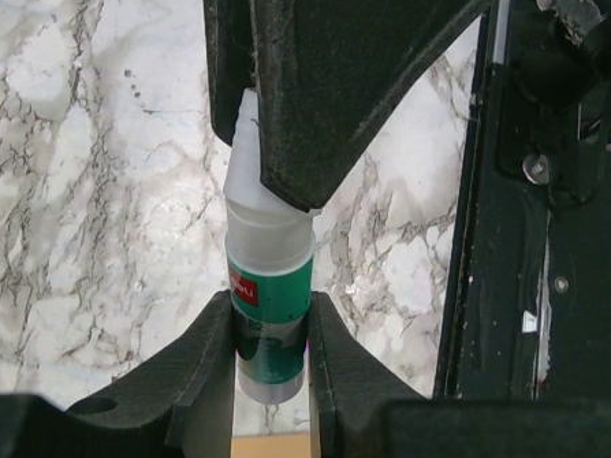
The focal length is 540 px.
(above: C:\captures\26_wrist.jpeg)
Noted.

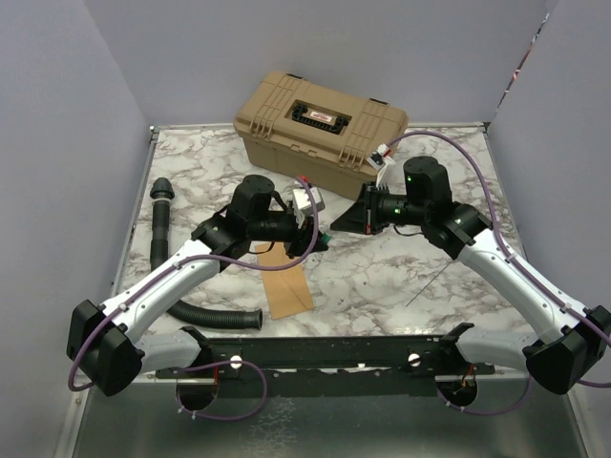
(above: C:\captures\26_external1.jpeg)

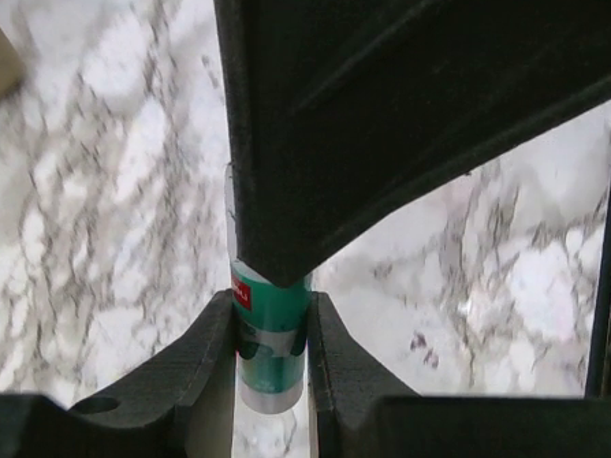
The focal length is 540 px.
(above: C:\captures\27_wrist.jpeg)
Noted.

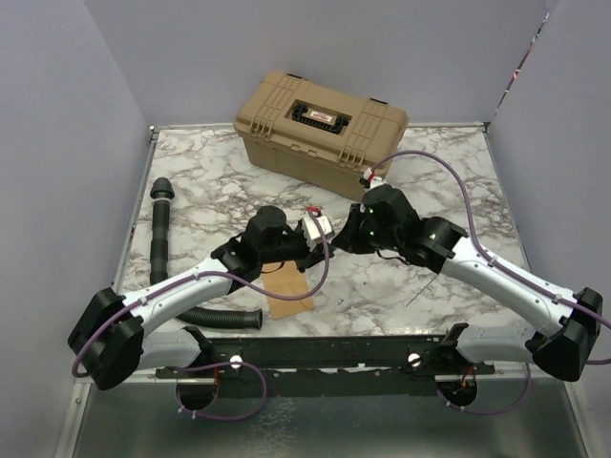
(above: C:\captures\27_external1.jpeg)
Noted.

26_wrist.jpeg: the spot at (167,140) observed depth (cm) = 39.5
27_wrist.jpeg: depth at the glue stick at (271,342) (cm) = 13.0
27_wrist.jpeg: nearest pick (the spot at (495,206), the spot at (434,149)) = spot at (434,149)
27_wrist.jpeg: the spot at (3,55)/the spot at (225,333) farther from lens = spot at (3,55)
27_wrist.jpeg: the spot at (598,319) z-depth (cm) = 30.6
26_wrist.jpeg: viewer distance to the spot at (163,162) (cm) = 38.9
